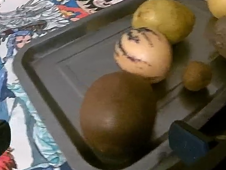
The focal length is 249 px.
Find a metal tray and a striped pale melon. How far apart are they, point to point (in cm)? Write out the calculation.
Metal tray: pixel (54, 64), depth ~ 28.0 cm
Striped pale melon: pixel (143, 54), depth ~ 21.2 cm
Offset across the image ~ 8.7 cm
Depth offset = 28.0 - 21.2 = 6.8 cm
Distance = sqrt(offset across the image**2 + depth offset**2) = sqrt(8.7**2 + 6.8**2) = 11.0 cm
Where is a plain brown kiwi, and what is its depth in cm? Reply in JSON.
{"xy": [118, 118], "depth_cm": 16.7}
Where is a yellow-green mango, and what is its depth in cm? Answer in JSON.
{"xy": [163, 18], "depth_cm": 24.5}
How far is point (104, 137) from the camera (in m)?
0.167
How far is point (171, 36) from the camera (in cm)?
24.9
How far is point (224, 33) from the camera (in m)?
0.221
